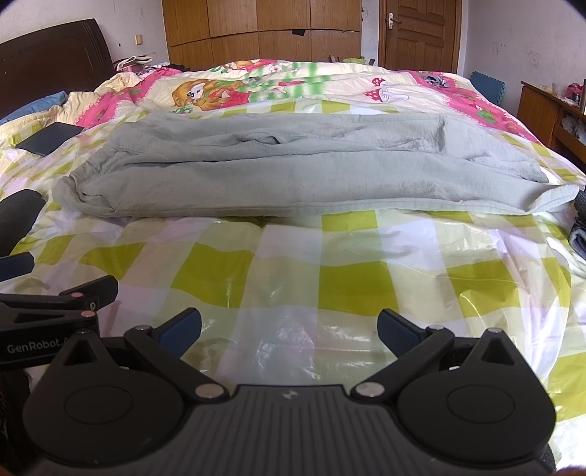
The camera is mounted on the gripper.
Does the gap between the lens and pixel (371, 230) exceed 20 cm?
Yes.
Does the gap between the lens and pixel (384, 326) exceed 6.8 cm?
Yes.
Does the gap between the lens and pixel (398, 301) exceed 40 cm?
No.
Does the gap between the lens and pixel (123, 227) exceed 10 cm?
Yes.
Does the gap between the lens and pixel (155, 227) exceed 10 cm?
Yes.
